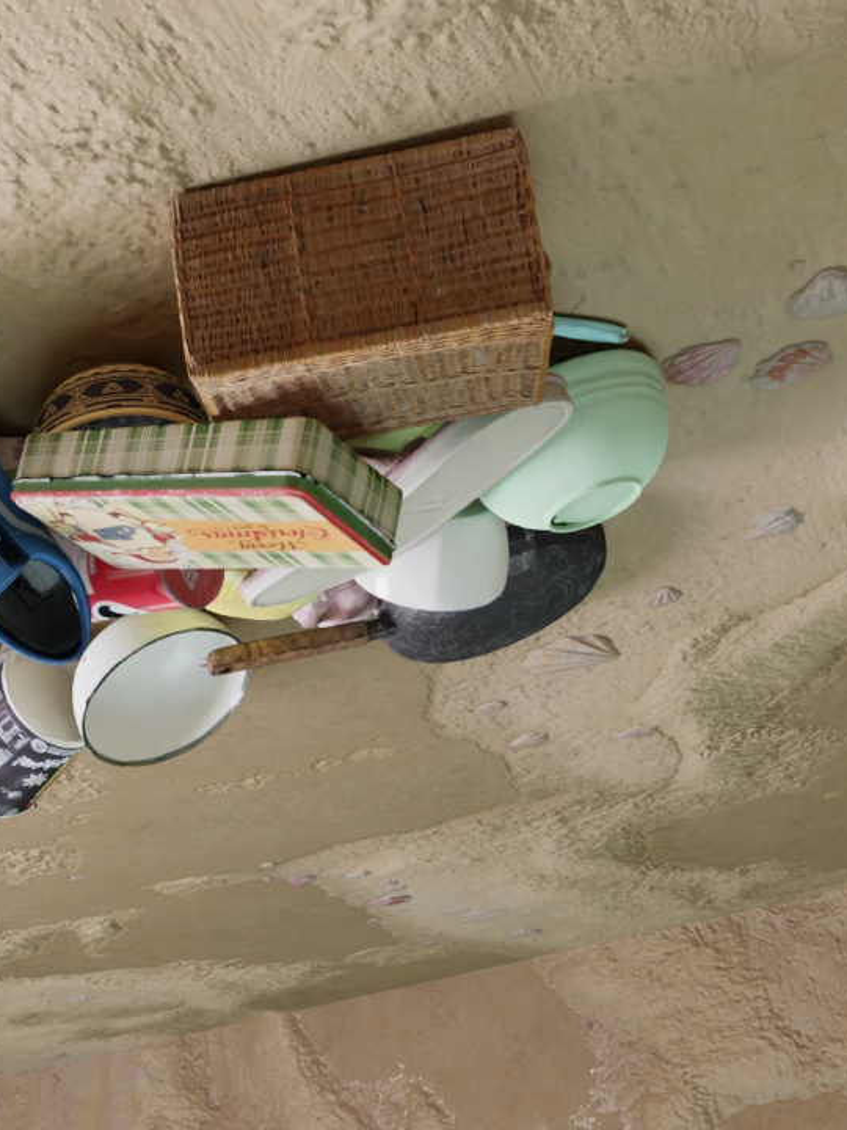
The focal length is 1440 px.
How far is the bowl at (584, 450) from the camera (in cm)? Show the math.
Edge pixels: (641, 351), (541, 531)
Physical size ~ 13.7 cm
Size in the image = sqrt((641 - 541)**2 + (531 - 351)**2) = 206 px
Depth = focal length * physical size / size in the image = 1440 * 13.7 / 206 = 95.8 cm
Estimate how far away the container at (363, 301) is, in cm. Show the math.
Edge pixels: (180, 327), (548, 260)
Physical size ~ 20.2 cm
Size in the image = sqrt((548 - 180)**2 + (327 - 260)**2) = 374 px
Depth = focal length * physical size / size in the image = 1440 * 20.2 / 374 = 77.8 cm
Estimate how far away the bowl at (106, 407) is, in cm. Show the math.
Edge pixels: (28, 438), (206, 418)
Physical size ~ 11.1 cm
Size in the image = sqrt((206 - 28)**2 + (438 - 418)**2) = 179 px
Depth = focal length * physical size / size in the image = 1440 * 11.1 / 179 = 89.3 cm
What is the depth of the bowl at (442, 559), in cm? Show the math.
Edge pixels: (380, 599), (505, 522)
Physical size ~ 10.5 cm
Size in the image = sqrt((505 - 380)**2 + (599 - 522)**2) = 147 px
Depth = focal length * physical size / size in the image = 1440 * 10.5 / 147 = 102.9 cm
